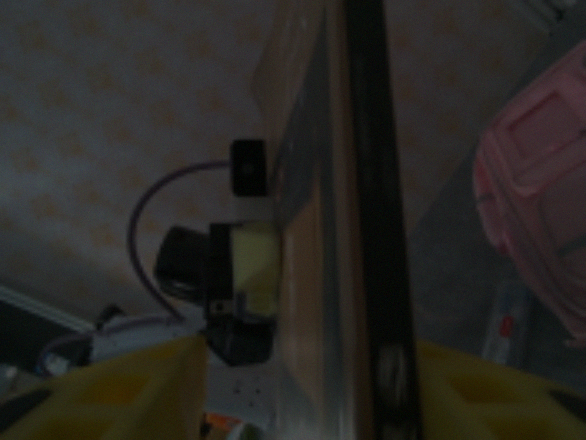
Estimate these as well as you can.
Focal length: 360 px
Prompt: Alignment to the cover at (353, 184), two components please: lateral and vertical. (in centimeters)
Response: right 1.0 centimeters; up 5.0 centimeters

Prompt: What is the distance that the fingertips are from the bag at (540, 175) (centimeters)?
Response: 41.7 centimeters

